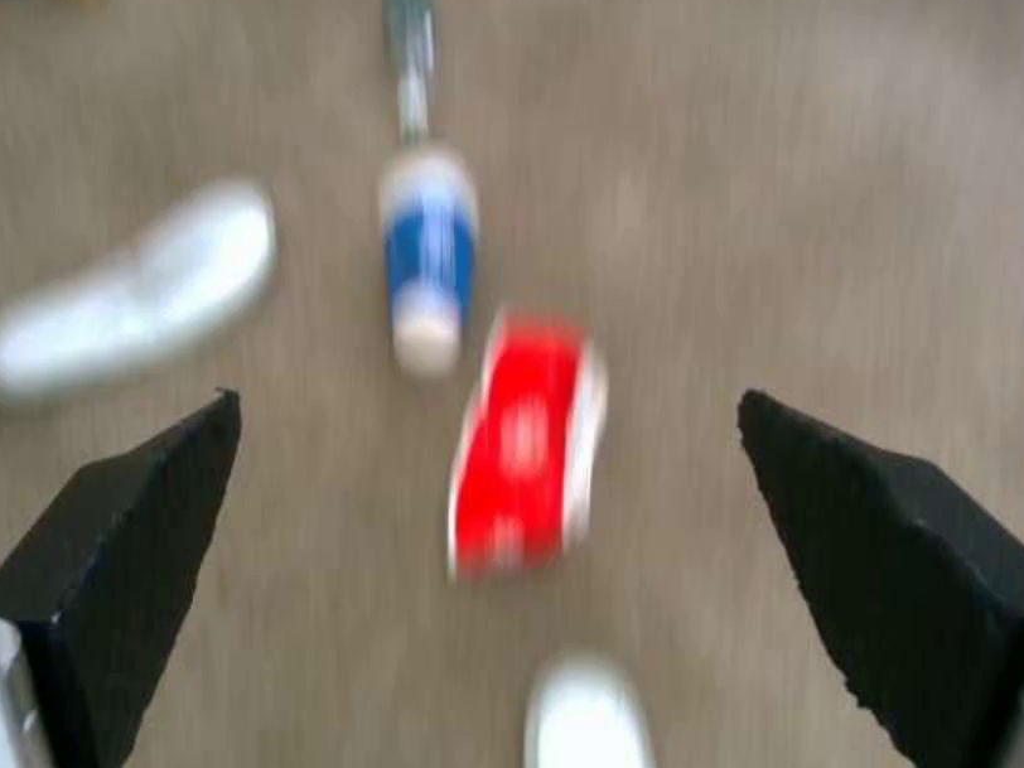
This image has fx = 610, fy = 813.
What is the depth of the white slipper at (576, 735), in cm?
42.0
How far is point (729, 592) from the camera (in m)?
0.46
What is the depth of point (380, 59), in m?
0.74
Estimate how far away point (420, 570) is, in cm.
47.9
